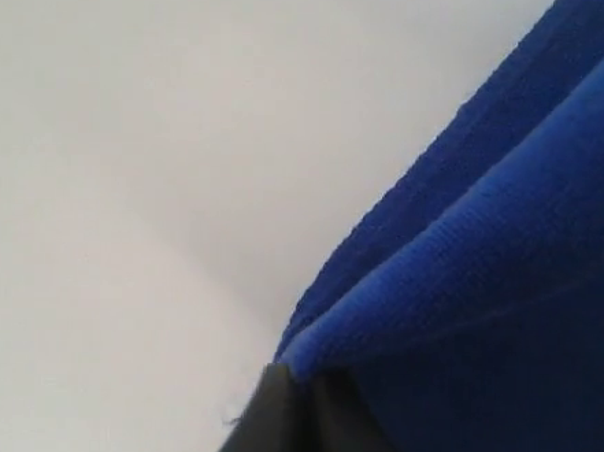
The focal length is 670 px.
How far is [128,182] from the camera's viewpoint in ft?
0.81

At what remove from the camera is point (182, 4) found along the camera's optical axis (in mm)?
263

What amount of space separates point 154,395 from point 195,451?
0.077 ft

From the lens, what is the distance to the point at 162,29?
0.26m

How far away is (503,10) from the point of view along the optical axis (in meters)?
0.22

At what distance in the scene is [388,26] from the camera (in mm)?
231

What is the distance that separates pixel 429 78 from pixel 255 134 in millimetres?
62

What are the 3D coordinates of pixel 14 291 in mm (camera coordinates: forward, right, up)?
(247, -106, -24)

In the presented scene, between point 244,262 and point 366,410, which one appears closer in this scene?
point 366,410

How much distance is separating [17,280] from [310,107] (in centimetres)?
12.5

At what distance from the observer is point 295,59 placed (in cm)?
23.9

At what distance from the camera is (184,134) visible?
245 millimetres

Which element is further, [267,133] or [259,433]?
[267,133]

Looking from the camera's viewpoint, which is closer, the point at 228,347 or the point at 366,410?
the point at 366,410

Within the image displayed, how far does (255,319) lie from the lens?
213 mm

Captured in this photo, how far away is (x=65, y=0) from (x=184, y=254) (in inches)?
5.11

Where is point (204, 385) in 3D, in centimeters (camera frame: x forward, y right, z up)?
(21.3, -3.1, -5.1)

